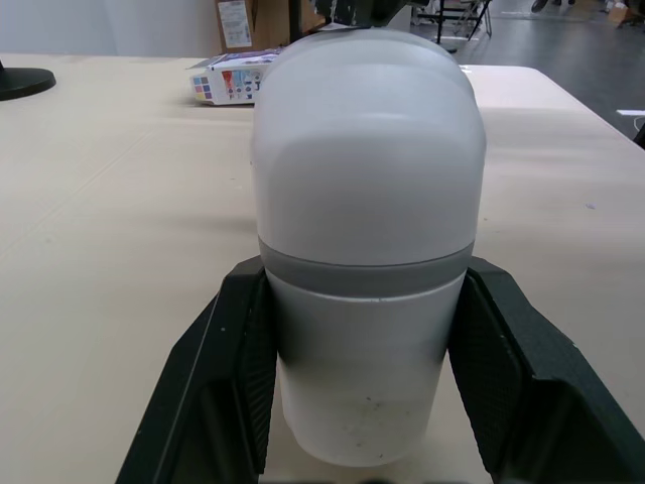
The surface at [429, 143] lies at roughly 6.2cm from the camera.
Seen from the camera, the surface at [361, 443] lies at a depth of 8.8cm.
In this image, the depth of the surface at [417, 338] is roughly 7.4cm.
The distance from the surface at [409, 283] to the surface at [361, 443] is 4.4cm.
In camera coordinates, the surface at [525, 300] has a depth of 6.9cm.
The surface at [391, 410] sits 8.4cm from the camera.
